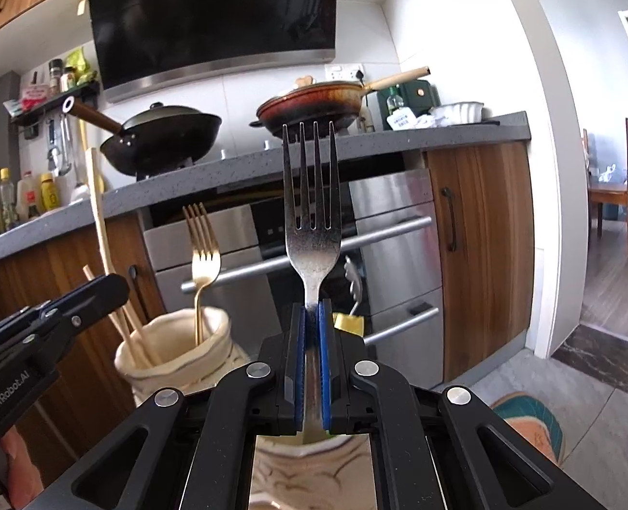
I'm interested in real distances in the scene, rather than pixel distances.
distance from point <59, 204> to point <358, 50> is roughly 1.368 m
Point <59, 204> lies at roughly 0.796 m from the camera.
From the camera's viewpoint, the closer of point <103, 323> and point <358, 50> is point <103, 323>.
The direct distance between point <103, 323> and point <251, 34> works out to 0.998 m.
